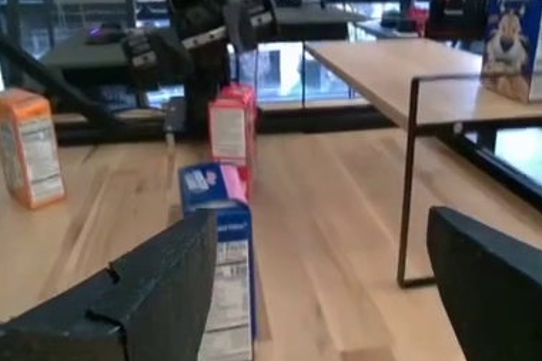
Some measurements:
> Along the viewing direction, how far away is the orange box at (x=20, y=109), in inches? A rough figure will do. Don't use digits.
nineteen inches
> Guess the length of the orange box at (x=20, y=109). Use inches. A rough figure will do. Don't use digits.
five inches
